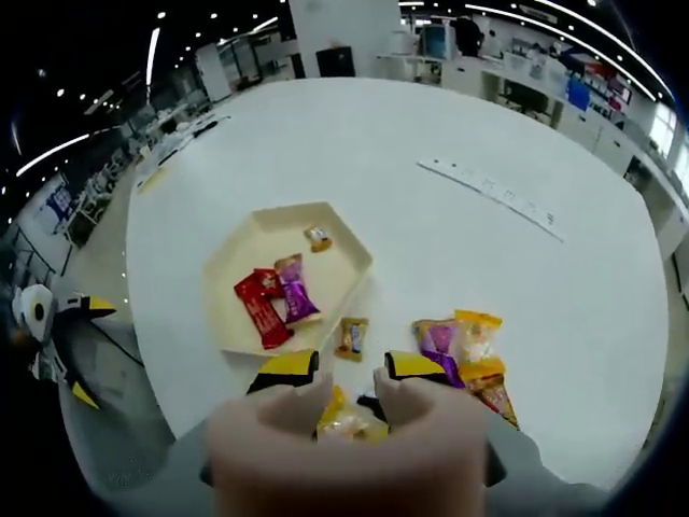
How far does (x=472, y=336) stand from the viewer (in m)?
0.18

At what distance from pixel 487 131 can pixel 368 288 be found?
0.51 meters

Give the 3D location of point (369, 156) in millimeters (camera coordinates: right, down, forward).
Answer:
(37, -183, 402)

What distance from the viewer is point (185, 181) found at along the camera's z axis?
498mm

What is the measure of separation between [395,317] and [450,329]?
5.8 centimetres

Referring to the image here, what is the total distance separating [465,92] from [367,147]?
1.95m

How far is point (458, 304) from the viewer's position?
0.22 metres

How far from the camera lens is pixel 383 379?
0.279 feet

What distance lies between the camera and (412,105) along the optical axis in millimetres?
564

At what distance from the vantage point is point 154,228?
15.63 inches

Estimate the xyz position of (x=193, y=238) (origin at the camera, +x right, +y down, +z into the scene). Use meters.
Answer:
(-0.285, -0.028, 0.345)

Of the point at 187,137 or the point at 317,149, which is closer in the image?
the point at 317,149

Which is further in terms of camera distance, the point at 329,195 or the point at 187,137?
the point at 187,137

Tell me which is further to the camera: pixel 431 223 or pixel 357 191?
pixel 357 191

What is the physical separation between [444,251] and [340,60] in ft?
8.94

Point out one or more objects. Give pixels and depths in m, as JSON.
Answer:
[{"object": "yellow snack packet", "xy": [343, 416], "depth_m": 0.159}, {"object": "hexagonal tray", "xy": [243, 254], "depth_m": 0.294}, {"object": "white table", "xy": [430, 183], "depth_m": 0.336}]

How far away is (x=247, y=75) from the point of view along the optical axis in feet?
14.64

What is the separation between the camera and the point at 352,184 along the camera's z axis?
356mm
